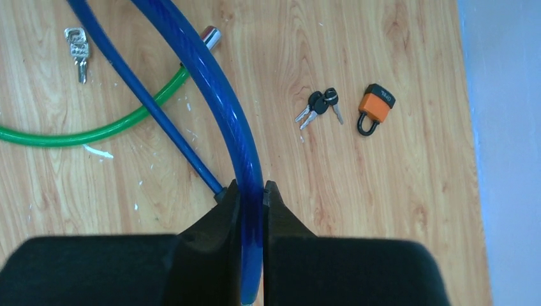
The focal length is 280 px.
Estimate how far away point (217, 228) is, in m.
0.08
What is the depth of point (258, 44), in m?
0.35
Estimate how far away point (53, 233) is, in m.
0.27
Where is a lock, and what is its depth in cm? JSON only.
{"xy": [378, 101], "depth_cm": 39.5}
